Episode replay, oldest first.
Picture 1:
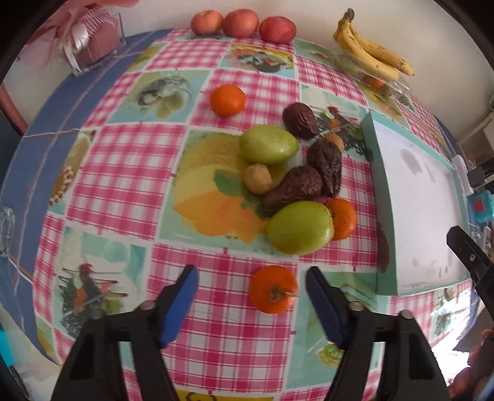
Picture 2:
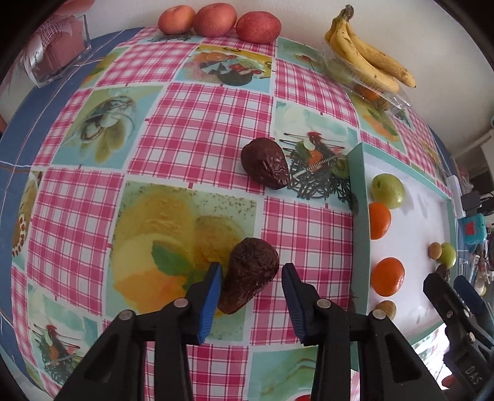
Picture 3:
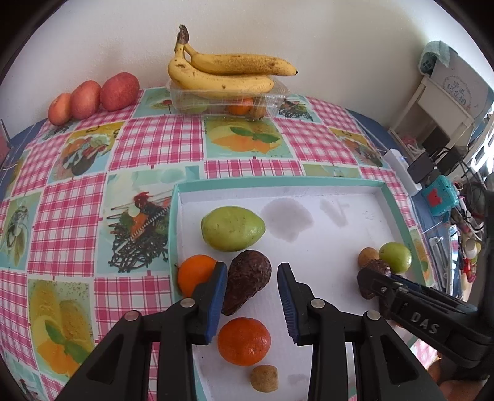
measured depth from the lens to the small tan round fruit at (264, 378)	103 millimeters
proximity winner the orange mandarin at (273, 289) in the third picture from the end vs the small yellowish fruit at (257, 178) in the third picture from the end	the orange mandarin
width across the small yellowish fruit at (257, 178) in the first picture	22 millimeters
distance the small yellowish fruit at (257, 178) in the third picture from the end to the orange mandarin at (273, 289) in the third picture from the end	84 millimeters
